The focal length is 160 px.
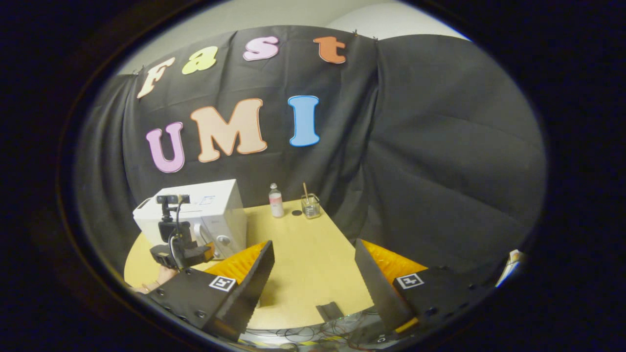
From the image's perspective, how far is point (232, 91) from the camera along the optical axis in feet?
1.839

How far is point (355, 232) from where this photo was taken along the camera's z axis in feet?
3.493

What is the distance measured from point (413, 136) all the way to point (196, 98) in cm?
108.2

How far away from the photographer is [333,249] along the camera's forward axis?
0.541 metres

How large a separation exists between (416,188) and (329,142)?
528 mm

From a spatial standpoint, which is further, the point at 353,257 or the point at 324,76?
the point at 324,76

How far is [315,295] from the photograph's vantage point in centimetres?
34.2

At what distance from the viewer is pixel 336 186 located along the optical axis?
974 mm

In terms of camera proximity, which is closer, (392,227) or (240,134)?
(240,134)

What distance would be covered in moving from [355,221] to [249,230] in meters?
0.723

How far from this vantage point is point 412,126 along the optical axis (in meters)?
0.584

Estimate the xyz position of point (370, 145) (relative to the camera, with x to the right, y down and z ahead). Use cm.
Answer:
(34.5, -23.0, 86.8)

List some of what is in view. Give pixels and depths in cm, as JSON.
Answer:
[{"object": "small bottle", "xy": [276, 200], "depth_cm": 72.7}, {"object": "microwave", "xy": [195, 215], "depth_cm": 36.0}]

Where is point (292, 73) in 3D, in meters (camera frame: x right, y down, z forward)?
(-0.103, -0.611, 0.602)

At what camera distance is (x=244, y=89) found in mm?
576

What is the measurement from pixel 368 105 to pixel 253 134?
0.670 metres

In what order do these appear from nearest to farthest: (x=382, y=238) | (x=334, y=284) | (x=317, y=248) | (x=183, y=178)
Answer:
1. (x=334, y=284)
2. (x=317, y=248)
3. (x=183, y=178)
4. (x=382, y=238)

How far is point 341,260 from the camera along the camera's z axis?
1.579 ft
